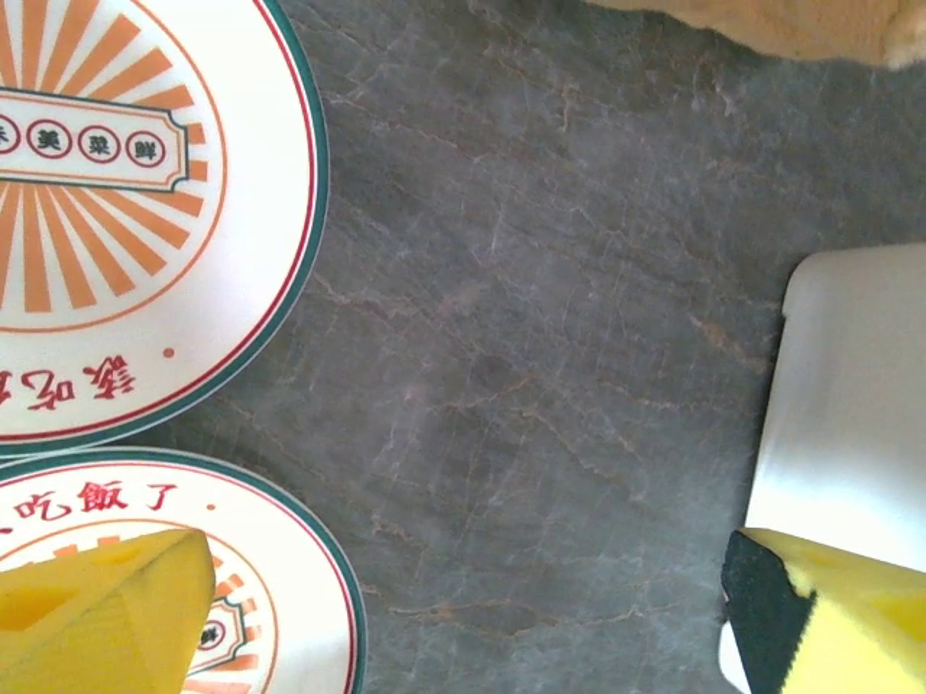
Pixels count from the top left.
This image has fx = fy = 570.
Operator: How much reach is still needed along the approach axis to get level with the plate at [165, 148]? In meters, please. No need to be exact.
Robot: 0.12 m.
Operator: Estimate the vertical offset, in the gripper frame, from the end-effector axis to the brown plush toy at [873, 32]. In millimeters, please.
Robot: Up by 85 mm.
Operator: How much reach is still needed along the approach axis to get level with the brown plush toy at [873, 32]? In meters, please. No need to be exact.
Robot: 0.15 m.
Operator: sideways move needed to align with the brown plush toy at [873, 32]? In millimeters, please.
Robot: Right by 136 mm.
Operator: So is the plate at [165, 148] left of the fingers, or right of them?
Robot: Left.
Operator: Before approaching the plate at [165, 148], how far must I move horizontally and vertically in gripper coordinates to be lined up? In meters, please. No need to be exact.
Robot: Left by 0.10 m, up by 0.05 m.
